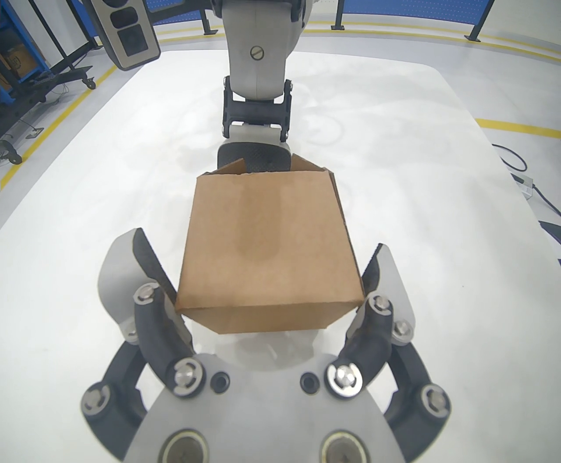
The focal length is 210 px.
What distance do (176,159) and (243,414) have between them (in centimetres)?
27.0

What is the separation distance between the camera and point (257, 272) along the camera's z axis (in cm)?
9.5

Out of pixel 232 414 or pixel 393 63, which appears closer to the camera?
pixel 232 414

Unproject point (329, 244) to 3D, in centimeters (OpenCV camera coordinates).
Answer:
(3.0, 0.4, 10.1)

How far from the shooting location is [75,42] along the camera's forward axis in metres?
2.228

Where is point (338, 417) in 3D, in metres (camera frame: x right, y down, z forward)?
(0.018, 0.045, 0.050)

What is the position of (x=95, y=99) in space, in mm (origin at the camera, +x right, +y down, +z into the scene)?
(-1464, -1152, 1662)

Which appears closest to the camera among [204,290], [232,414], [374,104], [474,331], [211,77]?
[232,414]

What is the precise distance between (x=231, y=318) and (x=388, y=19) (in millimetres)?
3408

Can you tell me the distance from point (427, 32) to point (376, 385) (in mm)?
3484

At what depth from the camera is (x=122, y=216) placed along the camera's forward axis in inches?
8.42

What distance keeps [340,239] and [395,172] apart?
0.638ft

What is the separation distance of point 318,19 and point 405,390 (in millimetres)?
3198

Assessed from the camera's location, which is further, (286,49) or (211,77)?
(211,77)

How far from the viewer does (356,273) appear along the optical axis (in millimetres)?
95

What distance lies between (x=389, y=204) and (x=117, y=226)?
0.281 m

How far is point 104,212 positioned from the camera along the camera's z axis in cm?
21.7

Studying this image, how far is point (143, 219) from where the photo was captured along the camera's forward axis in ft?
0.694

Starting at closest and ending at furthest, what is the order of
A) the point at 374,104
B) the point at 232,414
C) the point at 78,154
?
the point at 232,414 → the point at 78,154 → the point at 374,104

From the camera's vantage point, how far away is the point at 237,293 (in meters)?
0.091

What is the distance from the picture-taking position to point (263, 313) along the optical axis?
9.9 centimetres

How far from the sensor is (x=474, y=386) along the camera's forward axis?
0.434 feet

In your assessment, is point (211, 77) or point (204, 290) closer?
point (204, 290)
